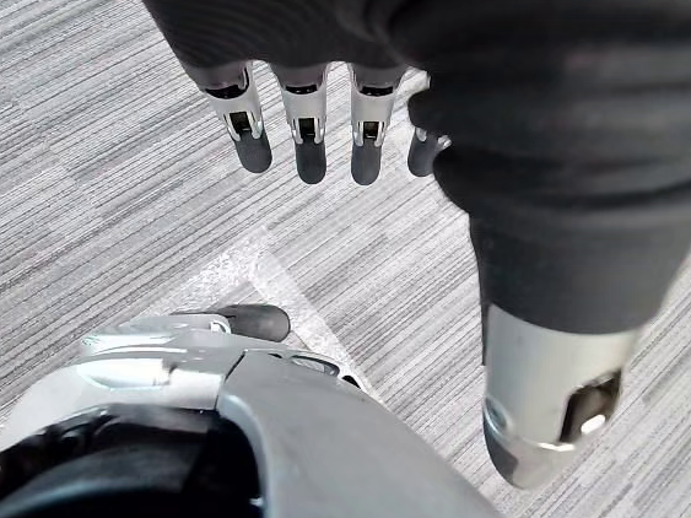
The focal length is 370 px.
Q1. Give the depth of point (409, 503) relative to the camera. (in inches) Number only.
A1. 3.6

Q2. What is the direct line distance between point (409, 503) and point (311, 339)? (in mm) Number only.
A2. 512

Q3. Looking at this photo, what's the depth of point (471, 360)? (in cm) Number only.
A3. 63.8

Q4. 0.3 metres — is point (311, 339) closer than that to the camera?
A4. no

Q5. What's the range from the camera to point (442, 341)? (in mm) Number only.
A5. 632

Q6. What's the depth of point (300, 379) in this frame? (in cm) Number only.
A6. 15.1

